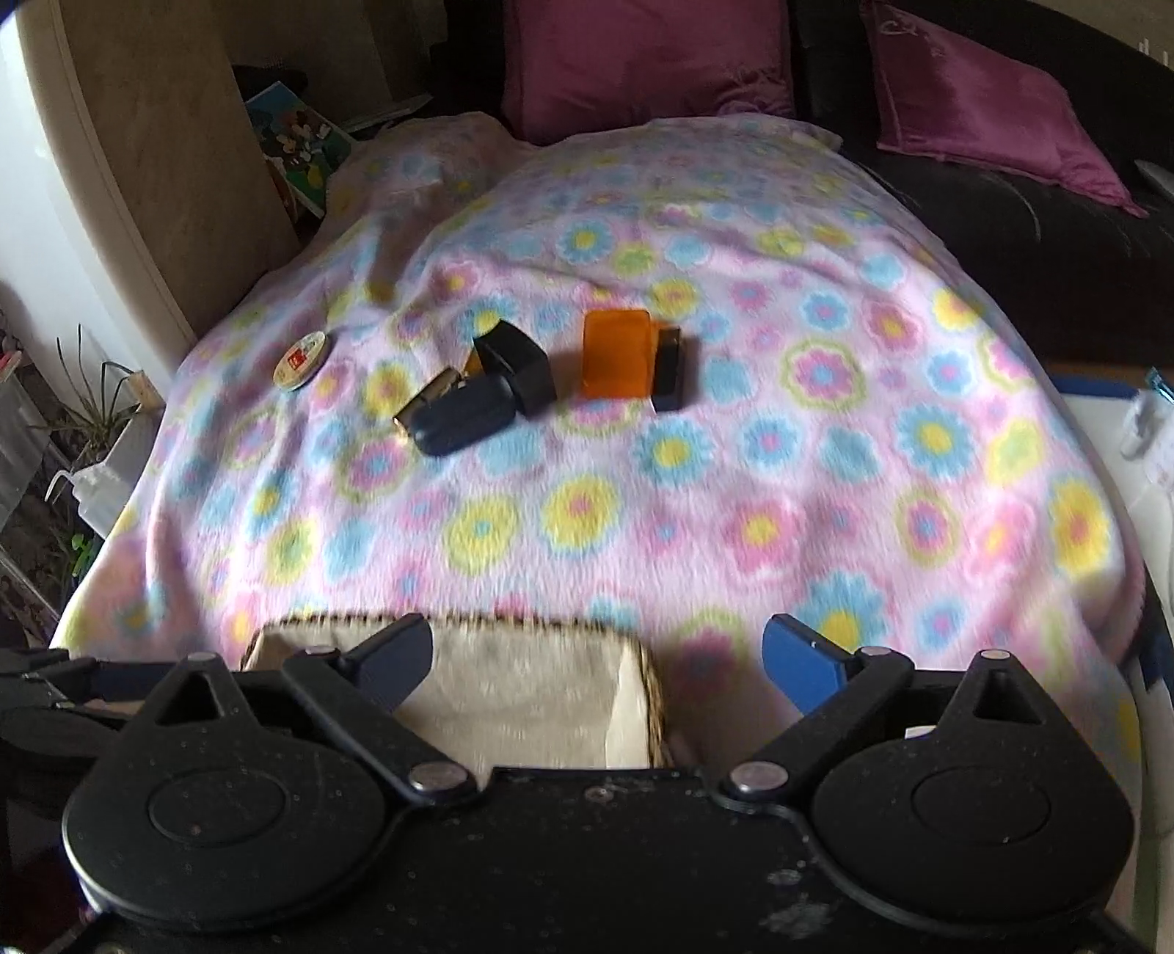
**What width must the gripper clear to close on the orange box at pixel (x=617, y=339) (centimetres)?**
The width of the orange box at pixel (x=617, y=339) is 5.8 cm.

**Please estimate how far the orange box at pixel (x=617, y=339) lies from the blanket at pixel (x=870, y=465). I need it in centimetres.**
The real-world distance between the orange box at pixel (x=617, y=339) and the blanket at pixel (x=870, y=465) is approximately 22.5 cm.

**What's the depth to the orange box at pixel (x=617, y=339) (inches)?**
The estimated depth of the orange box at pixel (x=617, y=339) from the camera is 17.5 in.

